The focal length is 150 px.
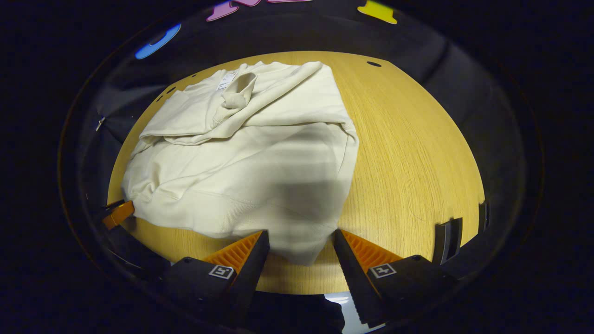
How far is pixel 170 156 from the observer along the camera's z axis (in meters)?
0.191

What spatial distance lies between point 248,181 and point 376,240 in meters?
0.161

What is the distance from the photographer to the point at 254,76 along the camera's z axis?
184 mm

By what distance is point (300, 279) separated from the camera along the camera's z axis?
0.381ft

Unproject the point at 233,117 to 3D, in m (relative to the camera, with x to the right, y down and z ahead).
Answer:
(-0.090, -0.085, 0.184)

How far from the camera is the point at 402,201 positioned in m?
0.147

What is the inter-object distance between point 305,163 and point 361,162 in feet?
0.232

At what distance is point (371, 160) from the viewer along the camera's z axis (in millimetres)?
174

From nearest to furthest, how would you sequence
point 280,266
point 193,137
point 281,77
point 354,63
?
point 280,266, point 193,137, point 281,77, point 354,63

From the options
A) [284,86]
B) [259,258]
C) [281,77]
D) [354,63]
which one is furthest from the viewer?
[354,63]

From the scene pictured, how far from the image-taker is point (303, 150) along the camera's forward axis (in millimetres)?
176

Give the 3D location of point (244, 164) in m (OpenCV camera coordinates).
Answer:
(-0.064, -0.009, 0.171)

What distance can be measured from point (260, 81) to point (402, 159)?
1.087 feet

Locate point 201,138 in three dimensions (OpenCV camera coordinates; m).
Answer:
(-0.145, -0.055, 0.187)

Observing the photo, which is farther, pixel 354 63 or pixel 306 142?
pixel 354 63

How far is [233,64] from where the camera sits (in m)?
0.397

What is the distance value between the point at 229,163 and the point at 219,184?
0.036 m

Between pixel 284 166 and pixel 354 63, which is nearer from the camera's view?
pixel 284 166

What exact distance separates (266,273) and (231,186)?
0.119 m

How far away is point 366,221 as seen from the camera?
0.462ft

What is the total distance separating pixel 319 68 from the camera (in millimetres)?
267

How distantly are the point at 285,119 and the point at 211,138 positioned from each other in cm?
12.0
